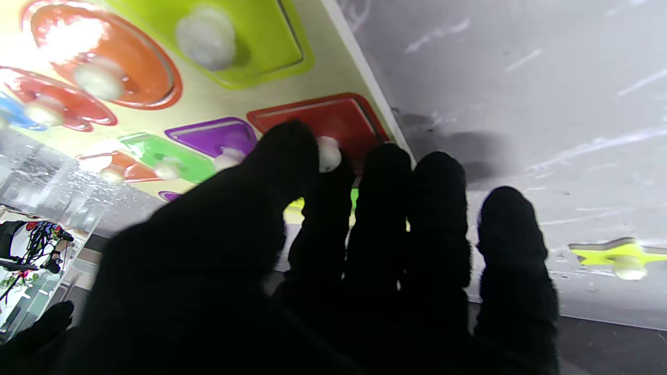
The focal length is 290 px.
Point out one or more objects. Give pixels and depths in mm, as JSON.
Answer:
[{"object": "yellow star", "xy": [620, 255], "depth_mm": 150}]

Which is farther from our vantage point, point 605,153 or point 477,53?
point 605,153

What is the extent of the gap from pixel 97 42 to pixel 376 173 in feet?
0.333

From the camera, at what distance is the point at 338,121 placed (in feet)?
0.331

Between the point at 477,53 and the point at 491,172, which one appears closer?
the point at 477,53

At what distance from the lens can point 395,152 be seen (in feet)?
0.345

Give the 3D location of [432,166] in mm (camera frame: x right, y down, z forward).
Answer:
(34, -6, 101)

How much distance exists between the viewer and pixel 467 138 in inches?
3.90

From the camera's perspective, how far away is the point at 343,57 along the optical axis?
3.03 inches

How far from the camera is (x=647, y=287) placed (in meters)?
0.199

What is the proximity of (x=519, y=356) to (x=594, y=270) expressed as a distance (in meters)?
0.148

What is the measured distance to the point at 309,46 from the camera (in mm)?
76

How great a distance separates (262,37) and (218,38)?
0.011 meters

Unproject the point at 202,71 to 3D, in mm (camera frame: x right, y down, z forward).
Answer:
(-43, -36, 92)

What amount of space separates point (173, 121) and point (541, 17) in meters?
0.132

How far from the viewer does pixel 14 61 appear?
0.107 meters

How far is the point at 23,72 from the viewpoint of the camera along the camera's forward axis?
112mm

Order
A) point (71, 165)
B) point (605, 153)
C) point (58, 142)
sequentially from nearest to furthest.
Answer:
point (605, 153)
point (58, 142)
point (71, 165)
